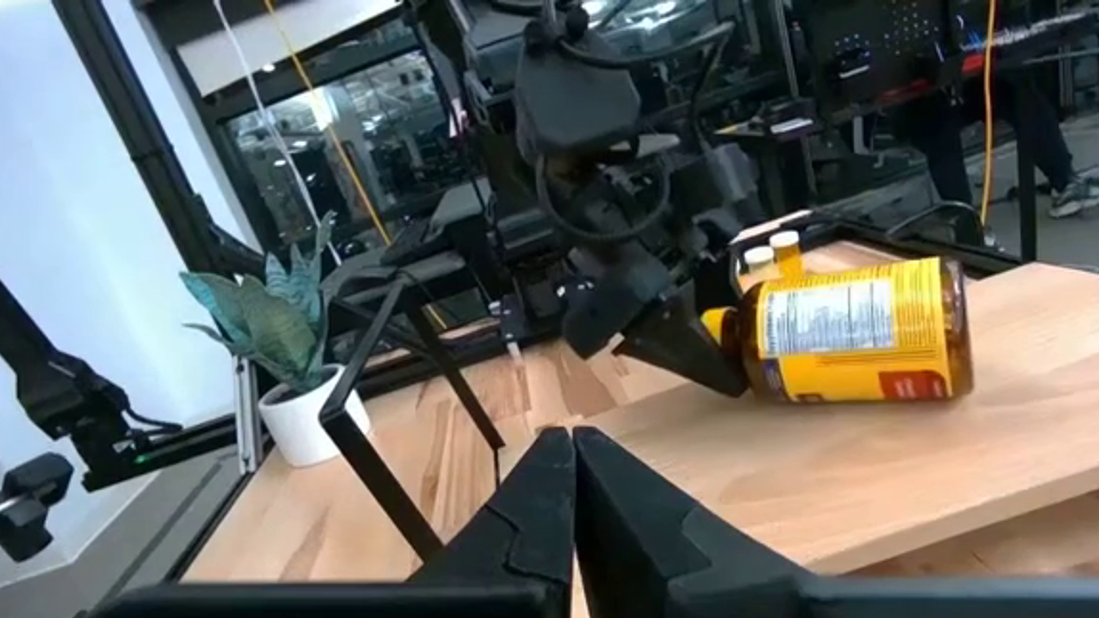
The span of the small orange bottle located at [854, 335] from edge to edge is 7.0 cm.
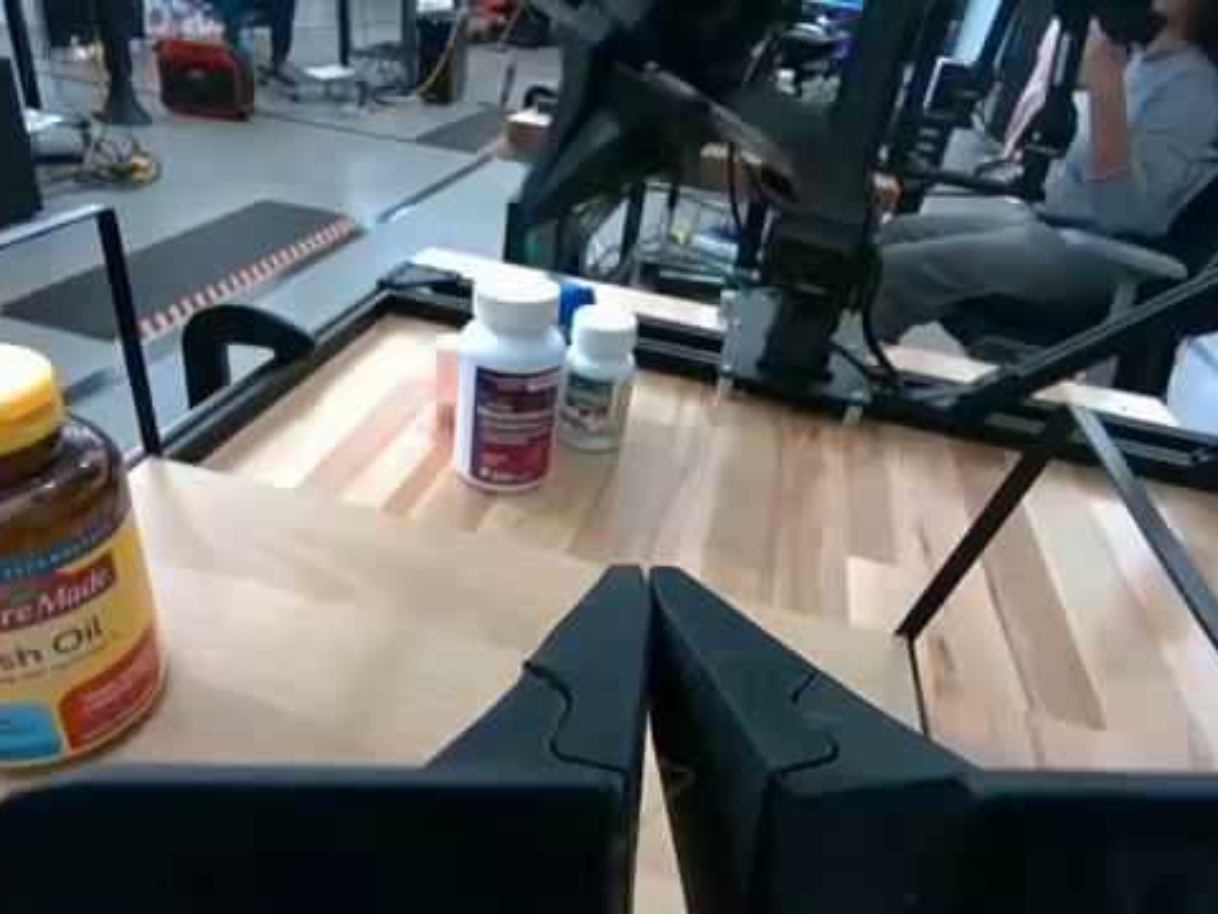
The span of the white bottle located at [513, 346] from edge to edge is 6.1 cm.
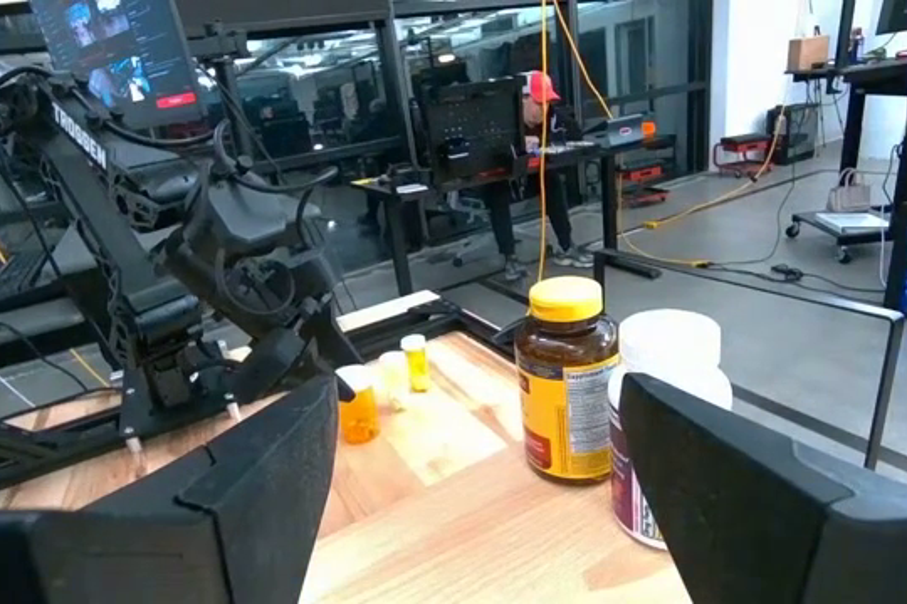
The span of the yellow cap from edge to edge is 4.4 cm.
